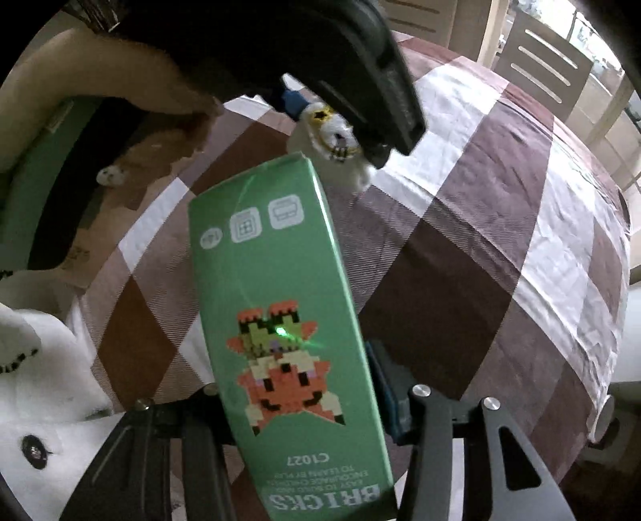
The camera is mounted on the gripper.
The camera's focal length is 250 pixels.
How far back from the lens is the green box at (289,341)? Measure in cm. 6.7
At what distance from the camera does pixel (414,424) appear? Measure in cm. 6.5
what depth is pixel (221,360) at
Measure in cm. 6.9
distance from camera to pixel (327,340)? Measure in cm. 6.6
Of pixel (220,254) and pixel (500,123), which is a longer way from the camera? pixel (500,123)
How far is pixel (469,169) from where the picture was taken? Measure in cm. 18.3
